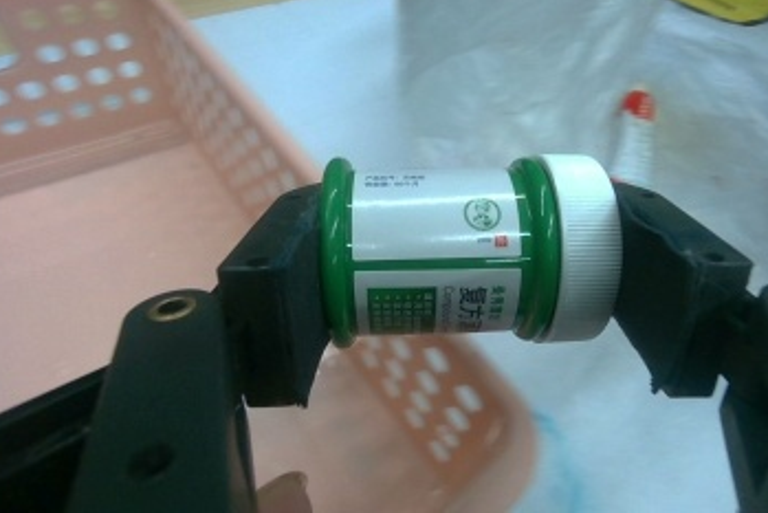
### i want the white cap at x=586, y=199 where the green white-capped pill bottle at x=469, y=249 is. how far left/right, up/down and forward/back in camera terms?
2 centimetres to the left, then 1 centimetre down, then 0 centimetres back

### Does the green white-capped pill bottle measure less than 1.3 centimetres in width?
No

